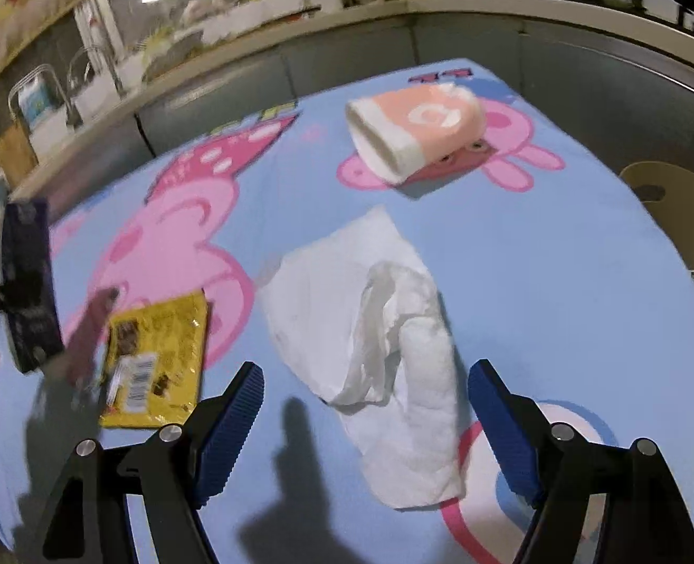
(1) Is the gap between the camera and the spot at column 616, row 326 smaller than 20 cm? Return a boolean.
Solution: True
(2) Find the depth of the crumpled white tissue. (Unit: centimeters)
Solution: Approximately 12.3 cm.
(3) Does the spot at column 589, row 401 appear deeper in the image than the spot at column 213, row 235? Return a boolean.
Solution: False
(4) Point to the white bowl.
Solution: Not in the image.
